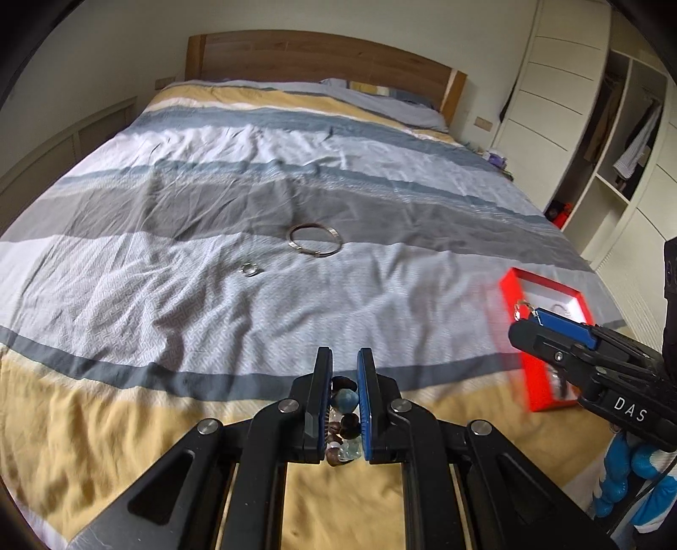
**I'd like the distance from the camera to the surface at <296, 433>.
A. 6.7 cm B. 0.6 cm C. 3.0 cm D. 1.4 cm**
A

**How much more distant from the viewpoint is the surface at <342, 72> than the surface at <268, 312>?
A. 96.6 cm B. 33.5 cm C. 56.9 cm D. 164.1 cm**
A

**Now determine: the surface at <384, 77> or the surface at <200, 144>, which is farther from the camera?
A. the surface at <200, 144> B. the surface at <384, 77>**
B

